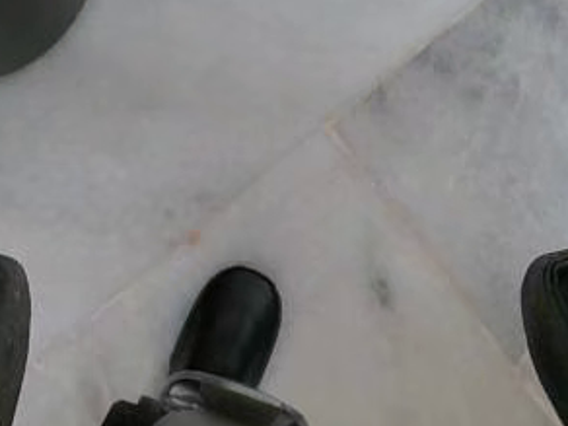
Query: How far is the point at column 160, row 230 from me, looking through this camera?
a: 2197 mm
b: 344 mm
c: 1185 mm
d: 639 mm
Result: d
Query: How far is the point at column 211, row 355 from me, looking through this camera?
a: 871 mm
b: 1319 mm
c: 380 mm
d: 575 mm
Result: d
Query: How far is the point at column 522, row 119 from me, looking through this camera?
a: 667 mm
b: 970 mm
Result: a
